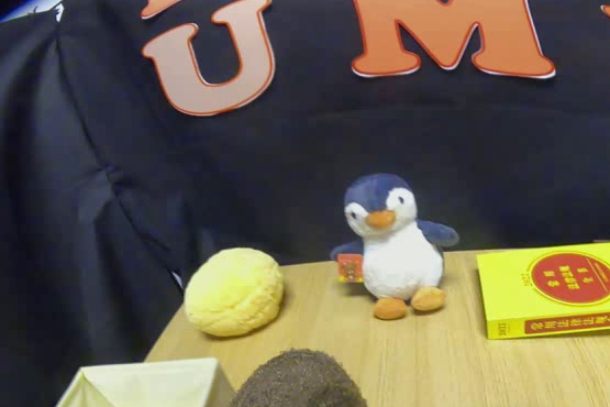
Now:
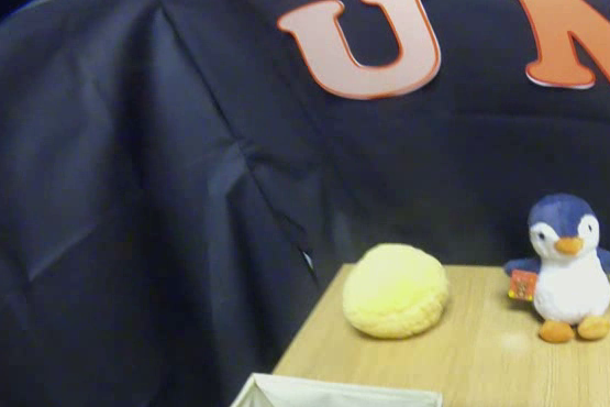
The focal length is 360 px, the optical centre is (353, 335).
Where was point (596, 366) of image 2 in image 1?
[435, 336]
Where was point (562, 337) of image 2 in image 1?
[396, 312]
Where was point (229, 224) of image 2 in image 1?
[98, 248]
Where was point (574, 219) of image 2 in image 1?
[382, 193]
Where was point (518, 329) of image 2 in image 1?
[355, 312]
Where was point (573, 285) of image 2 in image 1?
[397, 259]
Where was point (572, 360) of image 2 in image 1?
[409, 333]
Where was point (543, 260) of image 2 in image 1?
[363, 239]
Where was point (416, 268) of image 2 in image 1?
[246, 265]
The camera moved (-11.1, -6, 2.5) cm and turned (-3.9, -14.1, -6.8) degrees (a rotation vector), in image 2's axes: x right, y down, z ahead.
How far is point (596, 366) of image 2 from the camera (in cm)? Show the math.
Same point in image 1: (435, 336)
Lens distortion: too large to triangulate
Estimated depth ~ 42.6 cm
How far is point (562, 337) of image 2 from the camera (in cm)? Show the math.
Same point in image 1: (396, 312)
Lens distortion: too large to triangulate
Estimated depth ~ 46.5 cm
